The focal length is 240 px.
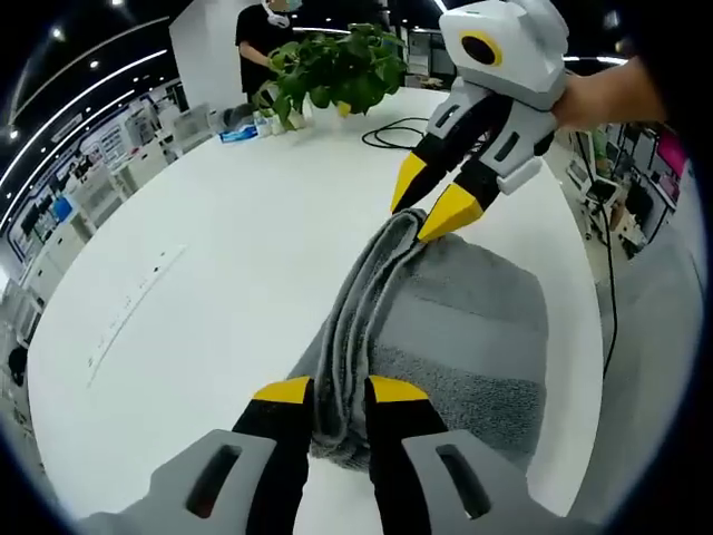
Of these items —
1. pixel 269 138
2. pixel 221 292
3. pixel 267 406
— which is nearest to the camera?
pixel 267 406

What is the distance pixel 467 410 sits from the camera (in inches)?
4.42

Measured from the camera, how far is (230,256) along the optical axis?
27.5cm

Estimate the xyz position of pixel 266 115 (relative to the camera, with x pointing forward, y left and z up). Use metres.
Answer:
(0.537, 0.236, 0.442)

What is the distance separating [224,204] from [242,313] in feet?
0.793

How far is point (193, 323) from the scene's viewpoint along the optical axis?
0.704 feet

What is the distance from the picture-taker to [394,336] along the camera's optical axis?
0.482 feet

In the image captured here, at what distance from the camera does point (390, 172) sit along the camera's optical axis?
37.1cm

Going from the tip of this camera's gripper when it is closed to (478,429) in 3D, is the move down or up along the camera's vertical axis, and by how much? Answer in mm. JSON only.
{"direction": "down", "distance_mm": 44}

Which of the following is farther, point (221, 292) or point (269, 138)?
point (269, 138)

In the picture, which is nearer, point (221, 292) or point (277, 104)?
point (221, 292)

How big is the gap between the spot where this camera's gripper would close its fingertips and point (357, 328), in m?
0.027

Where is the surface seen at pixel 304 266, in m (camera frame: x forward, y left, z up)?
(0.252, 0.049, 0.004)

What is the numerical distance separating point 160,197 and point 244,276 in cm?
47.9

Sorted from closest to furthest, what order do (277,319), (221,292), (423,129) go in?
(277,319)
(221,292)
(423,129)

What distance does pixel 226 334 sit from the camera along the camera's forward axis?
20.5 centimetres

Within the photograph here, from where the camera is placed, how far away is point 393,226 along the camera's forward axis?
177 mm

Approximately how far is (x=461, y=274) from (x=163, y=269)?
1.268ft

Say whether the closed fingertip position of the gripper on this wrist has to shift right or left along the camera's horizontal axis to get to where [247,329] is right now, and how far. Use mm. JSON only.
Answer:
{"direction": "left", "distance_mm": 95}

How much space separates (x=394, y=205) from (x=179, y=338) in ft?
0.841

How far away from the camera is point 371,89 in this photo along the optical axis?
0.400m

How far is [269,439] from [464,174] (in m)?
0.172

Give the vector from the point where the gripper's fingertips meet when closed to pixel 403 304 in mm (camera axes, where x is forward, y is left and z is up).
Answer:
(35, -40, 27)

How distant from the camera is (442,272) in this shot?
17.3 centimetres

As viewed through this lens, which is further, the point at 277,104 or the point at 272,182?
the point at 277,104

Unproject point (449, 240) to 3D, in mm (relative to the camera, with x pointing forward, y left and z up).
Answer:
(191, -87, 27)

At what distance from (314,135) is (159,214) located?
431 mm
